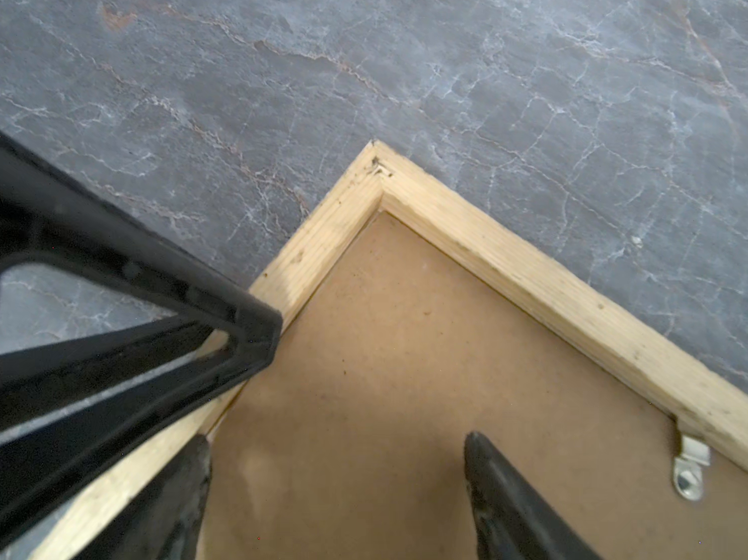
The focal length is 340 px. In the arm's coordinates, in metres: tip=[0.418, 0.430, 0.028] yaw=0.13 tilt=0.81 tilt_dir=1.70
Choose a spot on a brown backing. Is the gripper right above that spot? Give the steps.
Brown backing: at (410, 361)
Where the gripper would land: (333, 452)
Offset right in the image ~ 0.024 m
Offset up in the image ~ 0.024 m
Image right, in the arm's axes = (cos(yaw), sin(yaw)) = (cos(0.13), sin(0.13)) = (0.992, 0.130)
Image up, in the arm's axes = (-sin(yaw), cos(yaw)) = (-0.130, 0.992)
Move = offset right * image right + offset up * image up = 0.024 * (0.992, 0.130) + 0.024 * (-0.130, 0.992) = (0.021, 0.027) m
Goal = tip + move = (0.418, 0.430) + (0.021, 0.027) = (0.439, 0.457) m
Length of the move = sqrt(0.021**2 + 0.027**2) = 0.034 m
Lined up (within 0.02 m)? 0.034 >= 0.02, so no
